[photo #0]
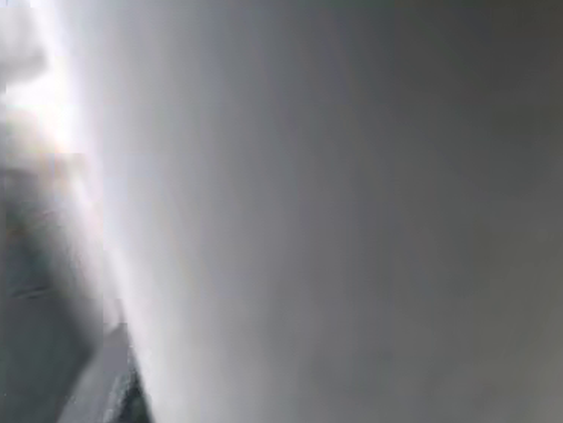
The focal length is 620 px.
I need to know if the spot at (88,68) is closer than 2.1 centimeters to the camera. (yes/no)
No.
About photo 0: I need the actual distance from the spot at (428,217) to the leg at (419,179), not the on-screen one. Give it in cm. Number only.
0.3
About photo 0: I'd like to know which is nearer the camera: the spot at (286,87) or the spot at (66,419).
spot at (286,87)
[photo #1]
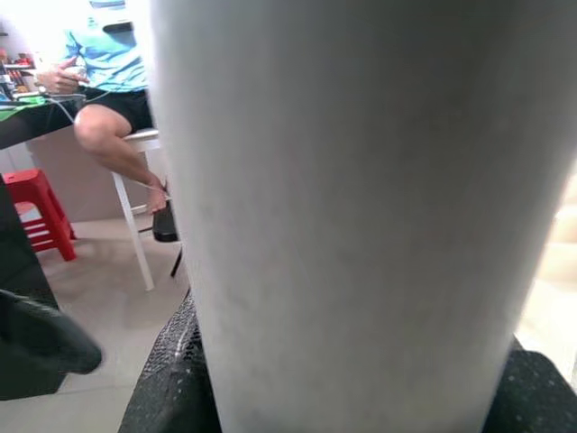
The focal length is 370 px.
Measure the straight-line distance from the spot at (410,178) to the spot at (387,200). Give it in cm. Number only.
0.4
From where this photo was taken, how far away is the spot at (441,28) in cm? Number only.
3.7
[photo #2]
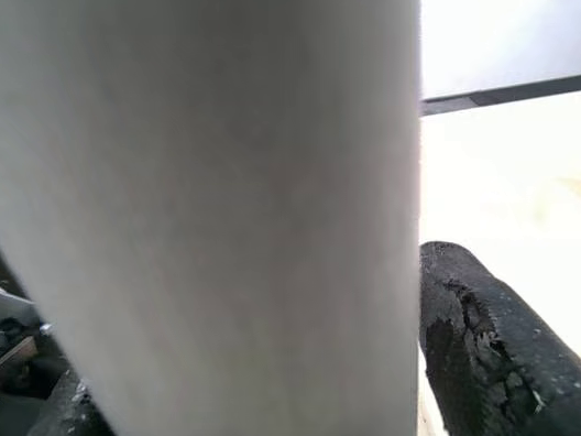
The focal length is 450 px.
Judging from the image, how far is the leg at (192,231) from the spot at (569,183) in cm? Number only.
30.0
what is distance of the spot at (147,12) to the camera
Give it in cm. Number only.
3.7
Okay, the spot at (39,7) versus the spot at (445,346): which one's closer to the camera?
spot at (39,7)
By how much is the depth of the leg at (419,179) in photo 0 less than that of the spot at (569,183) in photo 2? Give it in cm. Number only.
24.0
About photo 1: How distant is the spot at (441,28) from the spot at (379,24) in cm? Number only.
0.6
